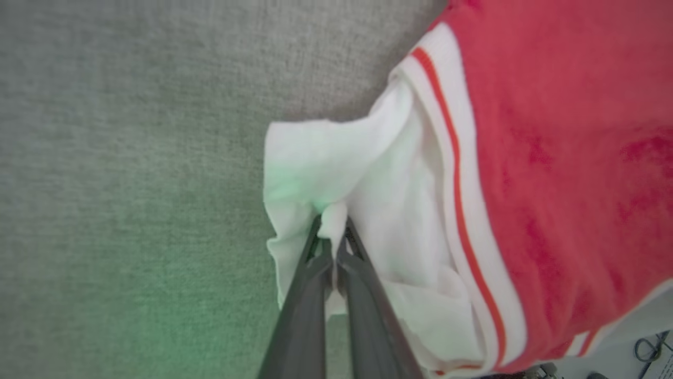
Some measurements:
Q: Estimate how far from the lens the spot at (x=57, y=224) is. Use millimetres. Roughly is fine. Say it as you would aloud.
A: Sixty-six millimetres
Q: Give me the range from the camera to the spot at (x=102, y=355). Use millimetres. Roughly is fine. Say it as you would aloud.
A: Seventy-five millimetres
Q: How far away does the spot at (x=91, y=221) sit from the point where this was shot? Use millimetres. Roughly is fine. Say it as you would aloud.
A: Sixty-eight millimetres
Q: the spot at (x=120, y=93) further than 100 millimetres from cam
True or false?
A: False
Q: Tell me how far into the scene the spot at (x=255, y=14) sits, measured from the camera. Use millimetres. Roughly is fine. Say it as you would aloud.
A: Sixty-nine millimetres
Q: Is the spot at (x=181, y=133) out past 29 millimetres from the camera? True or false?
A: True
Q: Let me know the depth of the spot at (x=134, y=350). Use millimetres. Roughly is fine. Say it as you would aloud.
A: Seventy-eight millimetres
Q: Judging from the image, how far is the spot at (x=91, y=221) from the spot at (x=57, y=224)? Use millimetres. Roughly is fine. Say it as you would aloud.
A: Nine millimetres
